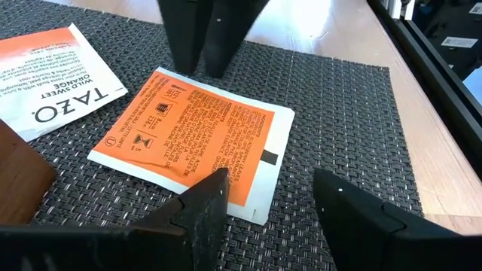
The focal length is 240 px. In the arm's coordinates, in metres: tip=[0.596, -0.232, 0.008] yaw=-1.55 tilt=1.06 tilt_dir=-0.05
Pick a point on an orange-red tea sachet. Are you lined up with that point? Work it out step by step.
Orange-red tea sachet: pixel (191, 135)
Where the gripper would land if lowered vertically: (261, 191)
Gap right in the image ≈ -0.037 m
Gap up in the image ≈ 0.030 m
Image right, in the arm's axes = (cos(yaw), sin(yaw)) = (cos(-1.55), sin(-1.55)) = (0.021, -1.000)
Image up, in the arm's axes = (-sin(yaw), cos(yaw)) = (1.000, 0.021)
Move = gap right × image right + gap up × image up = -0.037 × (0.021, -1.000) + 0.030 × (1.000, 0.021) = (0.029, 0.038) m
Target = tip + move = (0.596, -0.232) + (0.029, 0.038) = (0.625, -0.194) m
Length of the move = √(0.029² + 0.038²) = 0.048 m
Lined up (within 0.02 m)? 0.048 ≥ 0.02, so no
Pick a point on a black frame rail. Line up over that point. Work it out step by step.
Black frame rail: pixel (437, 89)
Where the gripper would land if lowered vertically: (261, 191)
Gap right in the image ≈ 0.126 m
Gap up in the image ≈ 0.078 m
Image right, in the arm's axes = (cos(yaw), sin(yaw)) = (cos(-1.55), sin(-1.55)) = (0.021, -1.000)
Image up, in the arm's axes = (-sin(yaw), cos(yaw)) = (1.000, 0.021)
Move = gap right × image right + gap up × image up = 0.126 × (0.021, -1.000) + 0.078 × (1.000, 0.021) = (0.081, -0.124) m
Target = tip + move = (0.596, -0.232) + (0.081, -0.124) = (0.677, -0.356) m
Length of the move = √(0.081² + (-0.124)²) = 0.148 m
Lined up before moving (within 0.02 m)? 0.148 ≥ 0.02, so no
